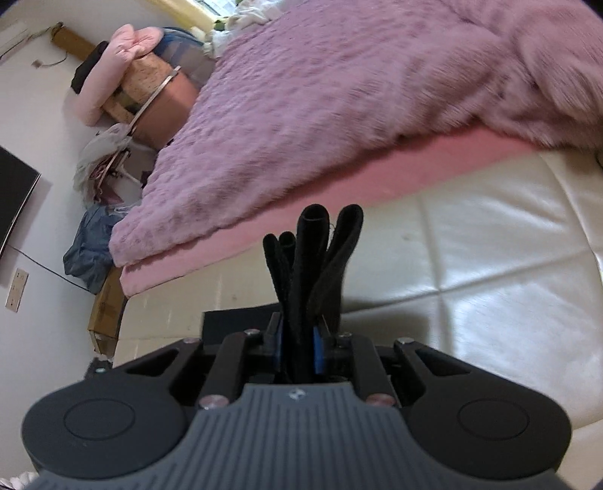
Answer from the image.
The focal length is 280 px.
- the point at (197,272) camera range: 0.639 m
- depth reading for the point at (476,276): 0.261 m
- the point at (453,215) depth: 0.308 m
- nearer to lens (the point at (164,154) / the point at (194,204)): the point at (194,204)
